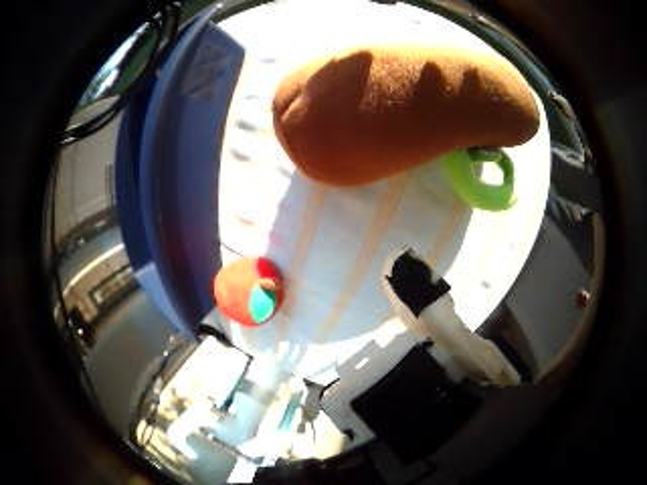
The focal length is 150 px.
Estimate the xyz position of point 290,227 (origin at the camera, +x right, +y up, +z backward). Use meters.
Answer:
(-0.031, 0.011, -0.154)

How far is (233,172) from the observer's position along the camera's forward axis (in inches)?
5.80

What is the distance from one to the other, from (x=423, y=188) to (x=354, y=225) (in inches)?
2.68

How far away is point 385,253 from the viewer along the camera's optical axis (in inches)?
5.47

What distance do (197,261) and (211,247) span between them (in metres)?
0.028

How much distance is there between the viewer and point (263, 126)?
4.80 inches

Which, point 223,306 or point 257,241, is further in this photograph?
point 257,241

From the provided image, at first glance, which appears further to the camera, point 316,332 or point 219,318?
point 219,318

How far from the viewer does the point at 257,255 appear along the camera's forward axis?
179 millimetres

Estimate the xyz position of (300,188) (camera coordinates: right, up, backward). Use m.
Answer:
(-0.019, 0.046, -0.137)

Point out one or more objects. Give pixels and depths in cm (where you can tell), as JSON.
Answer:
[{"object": "bright green ring", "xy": [482, 180]}, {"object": "blue container", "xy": [176, 170]}, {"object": "brown plush toy", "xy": [405, 112]}, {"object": "small round ball", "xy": [247, 289], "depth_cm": 12.7}]

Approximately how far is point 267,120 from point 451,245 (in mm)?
213

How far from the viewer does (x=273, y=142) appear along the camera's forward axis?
0.126 metres

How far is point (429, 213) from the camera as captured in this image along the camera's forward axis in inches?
4.55

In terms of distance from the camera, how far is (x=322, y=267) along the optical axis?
0.161 meters

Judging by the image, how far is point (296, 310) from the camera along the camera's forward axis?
0.197m

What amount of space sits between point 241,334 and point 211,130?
1.209 ft

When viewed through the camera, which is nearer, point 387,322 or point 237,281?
point 237,281
